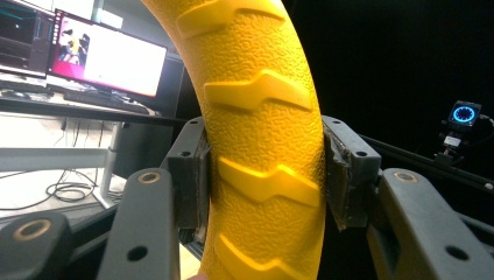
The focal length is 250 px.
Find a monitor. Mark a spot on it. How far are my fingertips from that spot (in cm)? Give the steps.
Where the fingertips would meet: pixel (269, 144), depth ~ 11.2 cm
Monitor: pixel (101, 57), depth ~ 155.8 cm
Ahead = object depth - fingertip depth = 155.8 - 11.2 = 144.6 cm
Right of the fingertips ~ -91.0 cm
Down from the fingertips ~ -51.3 cm
Total distance = sqrt(ahead**2 + right**2 + down**2) = sqrt(144.6**2 + (-91.0)**2 + (-51.3)**2) = 178.4 cm
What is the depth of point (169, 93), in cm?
185.2
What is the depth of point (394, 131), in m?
1.002
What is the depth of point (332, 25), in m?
1.165
